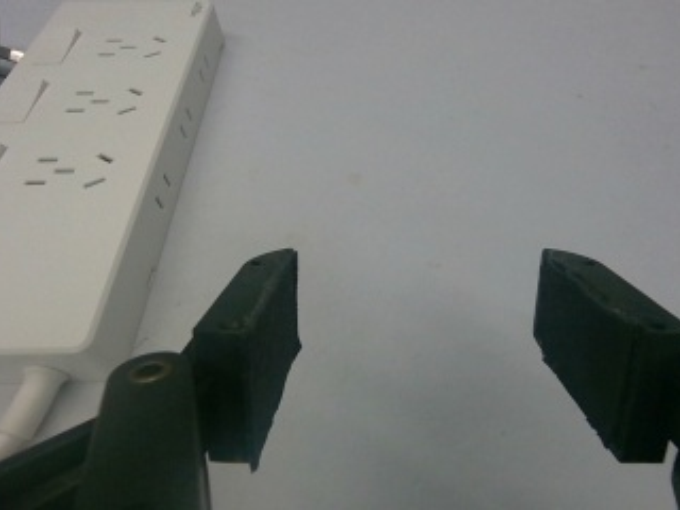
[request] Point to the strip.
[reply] <62, 179>
